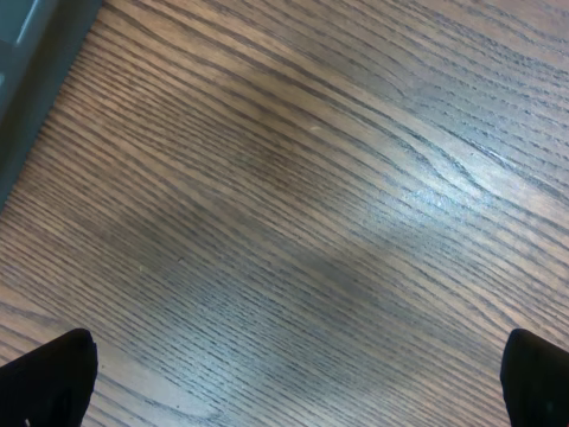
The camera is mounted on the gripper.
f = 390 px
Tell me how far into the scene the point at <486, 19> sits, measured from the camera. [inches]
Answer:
6.0 in from the camera.
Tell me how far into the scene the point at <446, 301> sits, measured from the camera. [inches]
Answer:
6.6 in from the camera.
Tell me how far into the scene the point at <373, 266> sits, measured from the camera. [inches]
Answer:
6.6 in from the camera.
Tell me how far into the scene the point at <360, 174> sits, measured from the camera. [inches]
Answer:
6.5 in from the camera.
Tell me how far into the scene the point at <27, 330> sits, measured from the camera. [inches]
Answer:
7.6 in from the camera.
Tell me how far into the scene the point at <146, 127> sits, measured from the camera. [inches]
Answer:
6.9 in from the camera.
